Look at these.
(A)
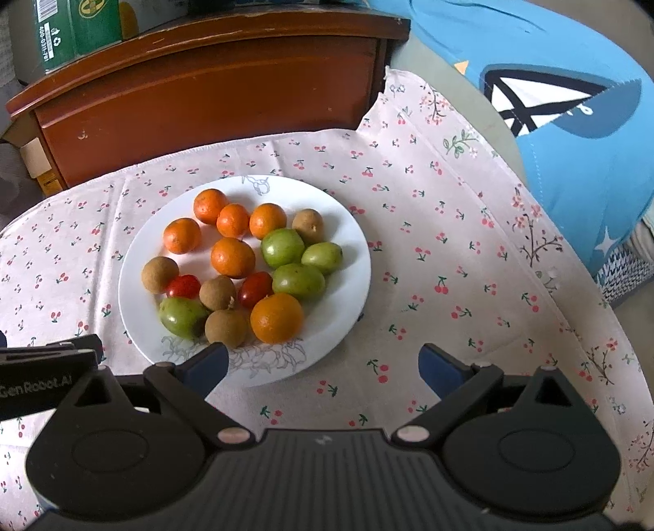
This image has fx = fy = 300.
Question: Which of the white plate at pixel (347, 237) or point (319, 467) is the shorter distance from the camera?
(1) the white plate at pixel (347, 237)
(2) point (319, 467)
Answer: 2

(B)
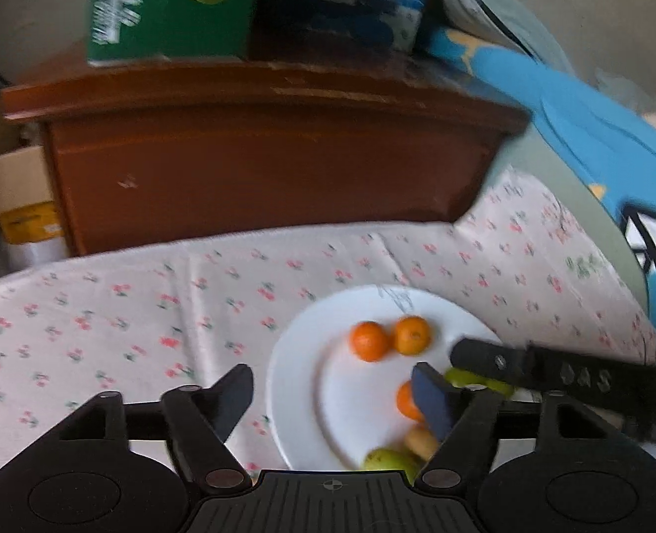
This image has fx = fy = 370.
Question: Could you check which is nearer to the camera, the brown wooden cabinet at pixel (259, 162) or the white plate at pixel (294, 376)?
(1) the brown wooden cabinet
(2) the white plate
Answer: 2

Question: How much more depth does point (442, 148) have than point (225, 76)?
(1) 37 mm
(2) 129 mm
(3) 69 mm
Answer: 2

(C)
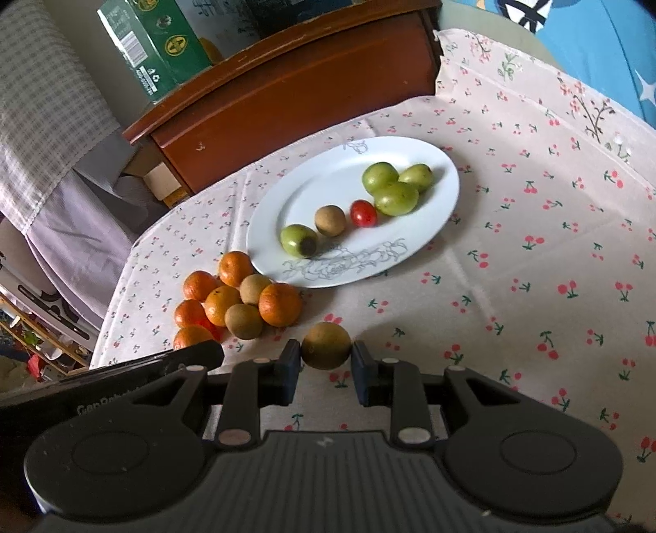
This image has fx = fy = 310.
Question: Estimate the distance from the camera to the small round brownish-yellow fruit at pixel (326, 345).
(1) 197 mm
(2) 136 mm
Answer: 2

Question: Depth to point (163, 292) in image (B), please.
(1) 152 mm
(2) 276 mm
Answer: 2

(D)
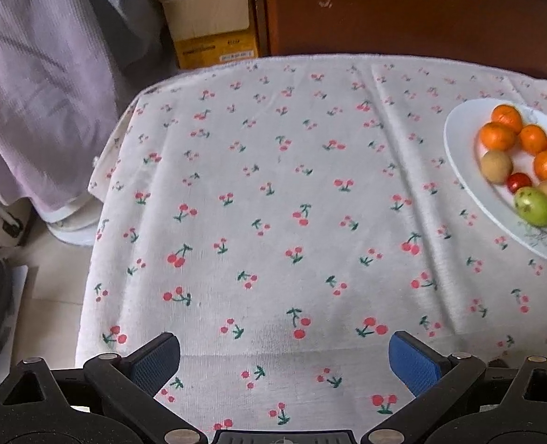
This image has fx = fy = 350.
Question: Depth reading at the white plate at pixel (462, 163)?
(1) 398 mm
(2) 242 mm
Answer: 2

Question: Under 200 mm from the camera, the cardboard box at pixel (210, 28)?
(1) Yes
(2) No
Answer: 2

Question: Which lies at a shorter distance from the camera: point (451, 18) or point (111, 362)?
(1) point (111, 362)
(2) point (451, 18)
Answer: 1

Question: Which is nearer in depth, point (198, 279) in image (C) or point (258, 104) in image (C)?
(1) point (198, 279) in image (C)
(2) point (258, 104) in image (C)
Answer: 1

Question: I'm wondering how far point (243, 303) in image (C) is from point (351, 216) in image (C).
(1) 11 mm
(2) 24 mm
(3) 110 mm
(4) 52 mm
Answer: 3

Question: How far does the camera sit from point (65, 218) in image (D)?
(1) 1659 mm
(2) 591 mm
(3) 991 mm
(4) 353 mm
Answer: 2

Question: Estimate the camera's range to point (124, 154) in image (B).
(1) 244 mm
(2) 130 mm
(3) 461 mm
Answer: 1

